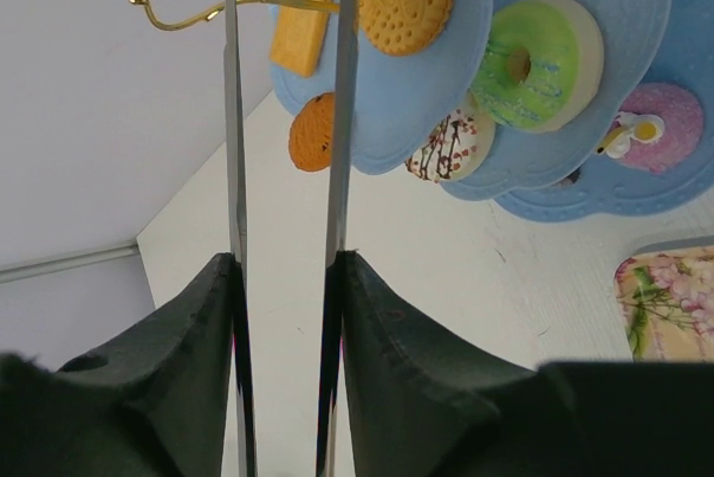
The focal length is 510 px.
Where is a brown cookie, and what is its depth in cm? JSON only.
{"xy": [312, 124], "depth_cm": 26.3}
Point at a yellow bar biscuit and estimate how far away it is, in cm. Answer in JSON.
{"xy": [302, 24], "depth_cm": 26.9}
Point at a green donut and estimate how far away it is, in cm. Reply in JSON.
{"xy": [534, 85], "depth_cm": 24.4}
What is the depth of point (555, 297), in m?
0.40
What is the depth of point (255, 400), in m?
0.79
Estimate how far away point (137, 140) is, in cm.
65.9
